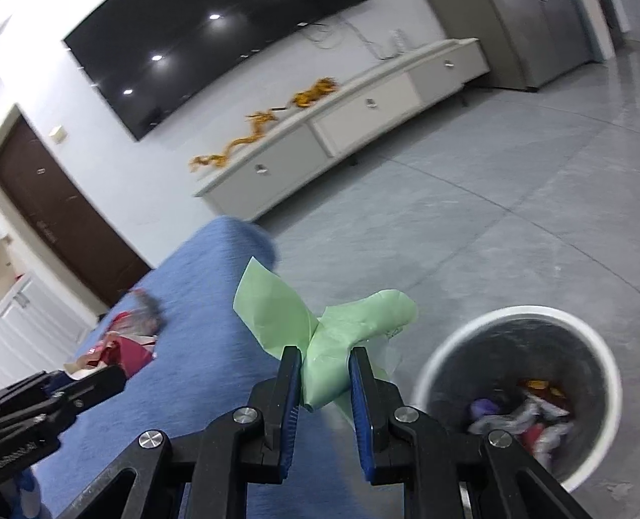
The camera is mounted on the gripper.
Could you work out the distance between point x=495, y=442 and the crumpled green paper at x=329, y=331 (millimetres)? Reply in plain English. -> Best guess: 81 millimeters.
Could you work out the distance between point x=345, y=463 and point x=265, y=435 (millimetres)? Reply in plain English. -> Best guess: 621 millimeters.
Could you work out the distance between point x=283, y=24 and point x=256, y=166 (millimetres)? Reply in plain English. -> Best guess: 828 millimeters.
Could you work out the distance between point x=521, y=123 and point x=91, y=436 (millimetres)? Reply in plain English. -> Best guess: 1755 millimeters.
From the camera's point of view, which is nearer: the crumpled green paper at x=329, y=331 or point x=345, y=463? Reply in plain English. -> It's the crumpled green paper at x=329, y=331.
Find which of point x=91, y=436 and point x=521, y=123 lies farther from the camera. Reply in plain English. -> Point x=521, y=123 is further.
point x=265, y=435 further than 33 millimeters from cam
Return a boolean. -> true
